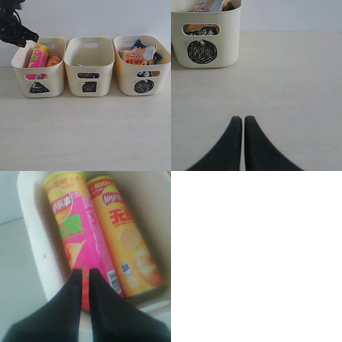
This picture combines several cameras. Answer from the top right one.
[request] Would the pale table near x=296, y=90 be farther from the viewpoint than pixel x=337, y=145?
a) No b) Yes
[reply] b) Yes
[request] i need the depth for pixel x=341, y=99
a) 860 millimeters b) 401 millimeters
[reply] b) 401 millimeters
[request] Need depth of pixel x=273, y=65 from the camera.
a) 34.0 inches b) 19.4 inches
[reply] b) 19.4 inches
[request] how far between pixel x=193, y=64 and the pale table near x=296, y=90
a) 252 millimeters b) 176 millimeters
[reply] a) 252 millimeters
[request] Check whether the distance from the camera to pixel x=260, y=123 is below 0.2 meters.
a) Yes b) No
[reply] b) No
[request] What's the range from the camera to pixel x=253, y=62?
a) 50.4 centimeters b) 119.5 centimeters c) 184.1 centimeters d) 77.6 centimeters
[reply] a) 50.4 centimeters
